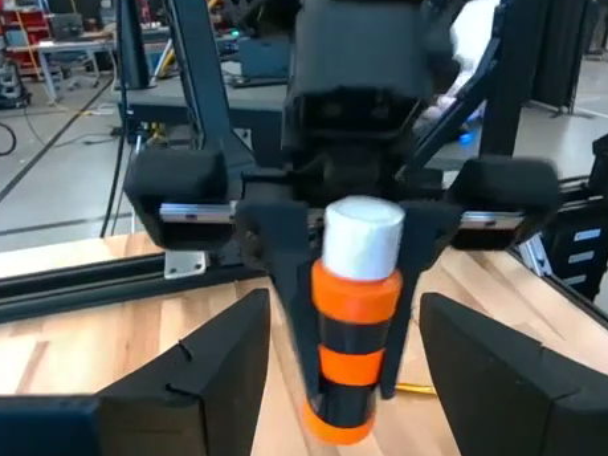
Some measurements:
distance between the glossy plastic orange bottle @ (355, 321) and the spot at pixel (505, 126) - 48cm.
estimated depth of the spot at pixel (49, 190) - 302cm.
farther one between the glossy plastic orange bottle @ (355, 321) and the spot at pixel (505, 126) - The spot at pixel (505, 126).
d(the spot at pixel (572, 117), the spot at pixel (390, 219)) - 469cm.
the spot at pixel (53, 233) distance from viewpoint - 246cm.
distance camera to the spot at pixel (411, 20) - 15cm.
